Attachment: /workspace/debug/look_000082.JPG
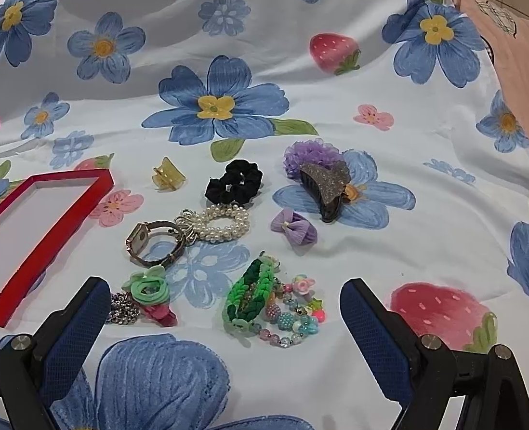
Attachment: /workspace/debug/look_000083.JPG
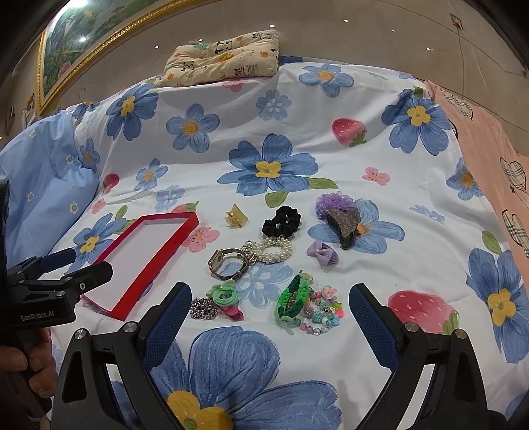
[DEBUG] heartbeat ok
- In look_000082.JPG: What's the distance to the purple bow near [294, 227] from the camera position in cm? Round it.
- Depth: 30 cm.
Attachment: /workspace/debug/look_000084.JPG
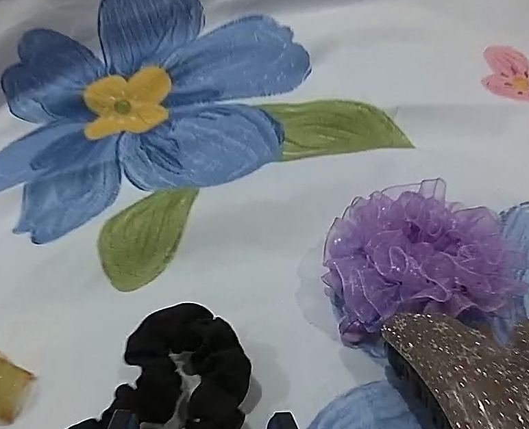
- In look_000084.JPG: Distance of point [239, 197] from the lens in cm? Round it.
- The depth is 22 cm.
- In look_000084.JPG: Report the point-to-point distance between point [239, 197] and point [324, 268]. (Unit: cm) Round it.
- Around 6 cm.
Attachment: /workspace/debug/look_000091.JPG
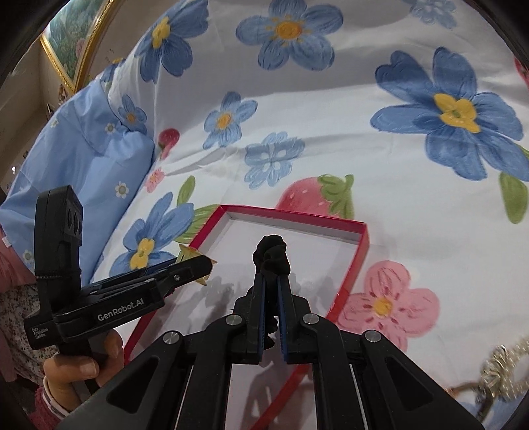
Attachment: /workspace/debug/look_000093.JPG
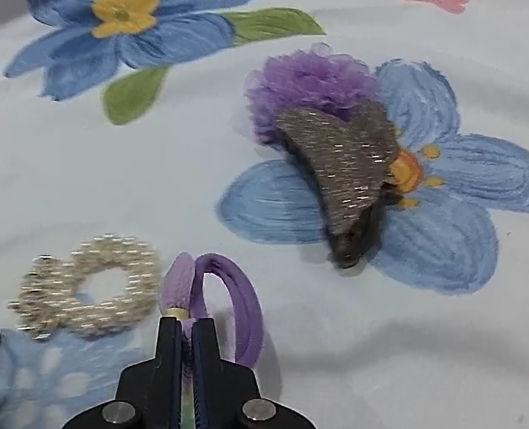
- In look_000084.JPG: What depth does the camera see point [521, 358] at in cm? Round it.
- Estimated at 11 cm.
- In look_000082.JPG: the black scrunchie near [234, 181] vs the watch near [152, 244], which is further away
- The black scrunchie sits farther back.
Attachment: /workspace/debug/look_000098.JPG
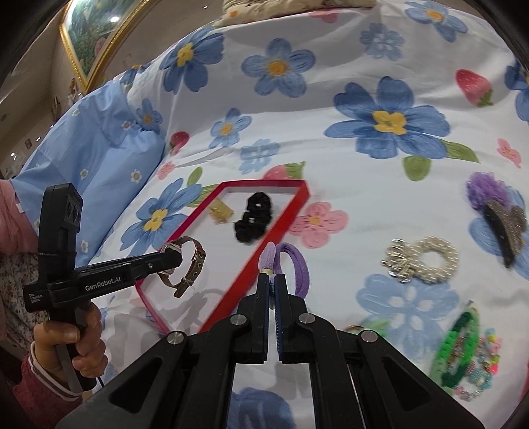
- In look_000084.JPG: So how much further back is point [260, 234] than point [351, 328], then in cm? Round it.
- Around 5 cm, I think.
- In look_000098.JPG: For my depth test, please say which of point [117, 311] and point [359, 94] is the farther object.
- Point [359, 94] lies farther out.
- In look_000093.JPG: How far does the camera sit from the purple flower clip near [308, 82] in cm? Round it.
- The purple flower clip near [308, 82] sits about 24 cm away.
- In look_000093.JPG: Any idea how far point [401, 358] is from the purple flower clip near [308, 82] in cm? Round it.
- Looks like 16 cm.
